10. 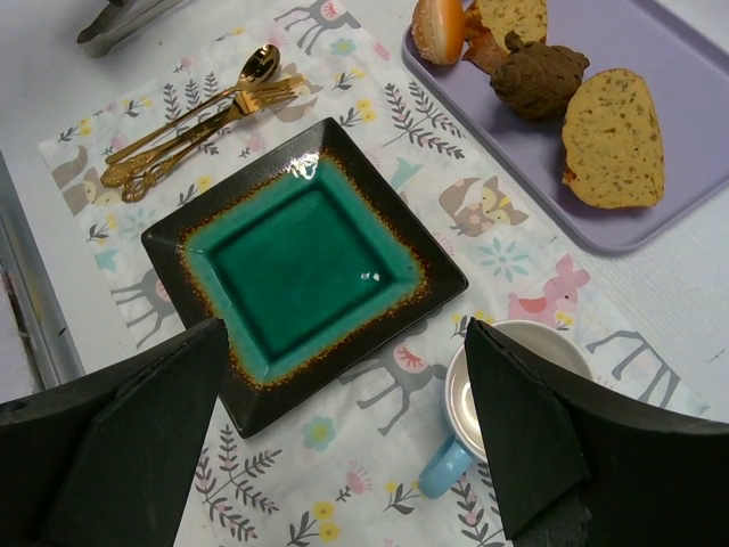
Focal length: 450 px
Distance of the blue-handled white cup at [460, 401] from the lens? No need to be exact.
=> 249 mm
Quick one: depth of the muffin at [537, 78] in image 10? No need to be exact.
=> 353 mm
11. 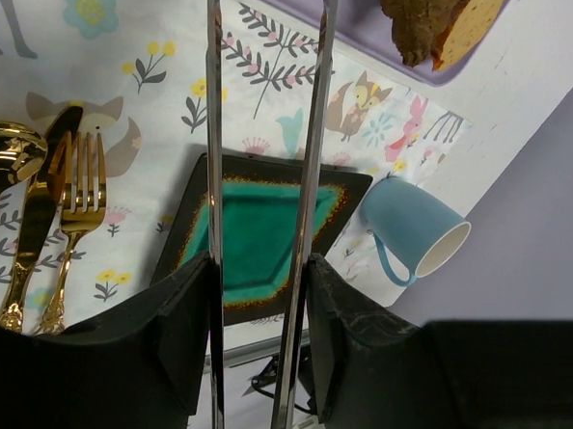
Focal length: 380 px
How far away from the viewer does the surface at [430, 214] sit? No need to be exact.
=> 413 mm
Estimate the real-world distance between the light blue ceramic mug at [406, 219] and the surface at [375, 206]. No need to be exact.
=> 44 mm
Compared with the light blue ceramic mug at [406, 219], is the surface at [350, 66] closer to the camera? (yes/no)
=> yes
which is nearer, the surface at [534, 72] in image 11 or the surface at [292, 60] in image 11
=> the surface at [292, 60] in image 11
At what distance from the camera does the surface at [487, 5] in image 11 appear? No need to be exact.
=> 295 mm
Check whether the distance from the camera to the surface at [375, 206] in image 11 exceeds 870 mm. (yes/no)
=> no
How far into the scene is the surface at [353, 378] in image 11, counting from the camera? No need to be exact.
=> 67 mm
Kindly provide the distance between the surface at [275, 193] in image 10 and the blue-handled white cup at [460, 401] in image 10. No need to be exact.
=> 253 mm
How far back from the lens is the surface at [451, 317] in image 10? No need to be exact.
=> 360 mm
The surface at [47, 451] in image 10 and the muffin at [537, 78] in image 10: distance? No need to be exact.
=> 389 mm
